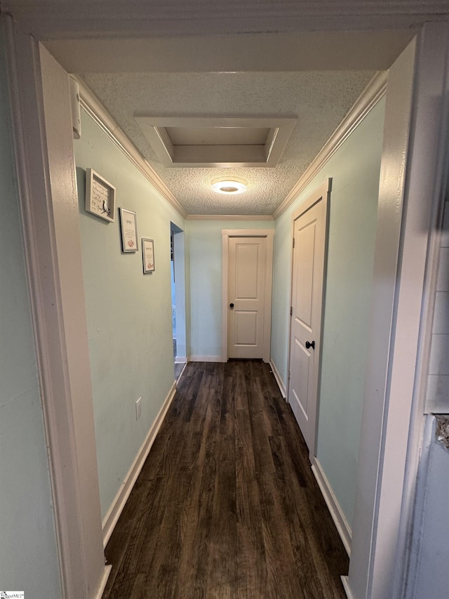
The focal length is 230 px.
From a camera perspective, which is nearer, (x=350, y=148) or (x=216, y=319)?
(x=350, y=148)

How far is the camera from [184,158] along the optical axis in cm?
161

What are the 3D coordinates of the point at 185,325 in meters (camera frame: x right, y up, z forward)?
(-0.59, -0.39, 3.45)

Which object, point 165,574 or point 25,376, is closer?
point 25,376

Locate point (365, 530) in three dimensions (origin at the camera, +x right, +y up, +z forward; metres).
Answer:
(0.54, -0.88, 0.87)

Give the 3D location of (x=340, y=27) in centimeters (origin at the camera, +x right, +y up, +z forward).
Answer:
(32, 74, 62)

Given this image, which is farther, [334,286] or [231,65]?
[334,286]

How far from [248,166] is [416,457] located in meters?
1.79

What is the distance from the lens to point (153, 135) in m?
1.29

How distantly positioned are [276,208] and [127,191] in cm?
198

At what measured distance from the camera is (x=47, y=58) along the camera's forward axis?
69 cm

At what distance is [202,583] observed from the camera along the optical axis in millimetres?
1027

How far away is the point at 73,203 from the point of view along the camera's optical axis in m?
0.81

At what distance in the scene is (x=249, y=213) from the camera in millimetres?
3115

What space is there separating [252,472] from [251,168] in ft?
7.18

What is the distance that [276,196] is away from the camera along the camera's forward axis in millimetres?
2377

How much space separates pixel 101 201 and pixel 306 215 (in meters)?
1.51

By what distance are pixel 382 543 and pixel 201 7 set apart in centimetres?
180

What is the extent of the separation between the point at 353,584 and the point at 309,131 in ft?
7.08

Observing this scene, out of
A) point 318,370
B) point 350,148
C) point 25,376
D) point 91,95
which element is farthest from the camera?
point 318,370

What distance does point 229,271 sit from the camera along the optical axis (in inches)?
136

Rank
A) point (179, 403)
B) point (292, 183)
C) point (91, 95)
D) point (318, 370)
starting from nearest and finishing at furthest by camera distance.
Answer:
point (91, 95) → point (318, 370) → point (292, 183) → point (179, 403)

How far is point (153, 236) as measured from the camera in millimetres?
1969
